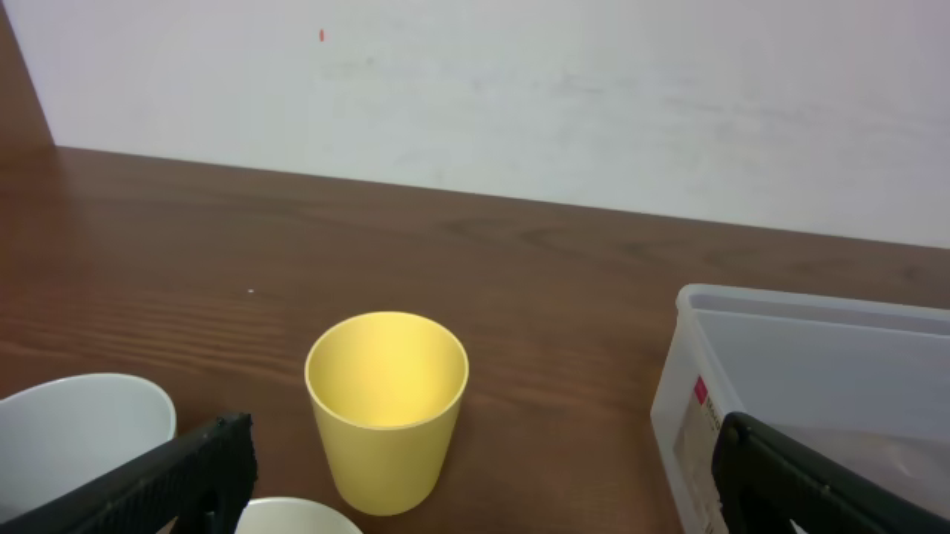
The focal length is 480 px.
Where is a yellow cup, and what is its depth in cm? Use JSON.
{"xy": [385, 408], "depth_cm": 27.8}
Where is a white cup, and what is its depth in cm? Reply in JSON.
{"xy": [74, 436], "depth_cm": 20.2}
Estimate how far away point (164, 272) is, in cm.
40.3
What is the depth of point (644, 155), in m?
0.569
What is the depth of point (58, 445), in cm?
20.0
